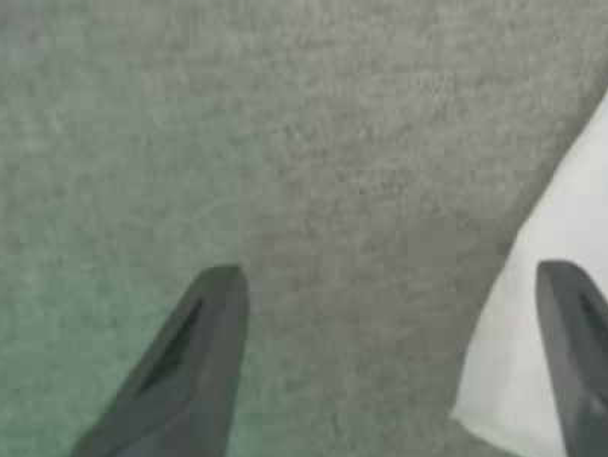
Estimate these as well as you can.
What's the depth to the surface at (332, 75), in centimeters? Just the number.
12.2
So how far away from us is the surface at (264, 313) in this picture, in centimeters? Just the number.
11.9
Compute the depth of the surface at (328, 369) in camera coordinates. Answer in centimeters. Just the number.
11.9
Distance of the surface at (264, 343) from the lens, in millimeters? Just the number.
119
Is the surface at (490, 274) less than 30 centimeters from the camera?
yes
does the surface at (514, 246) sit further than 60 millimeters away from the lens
yes
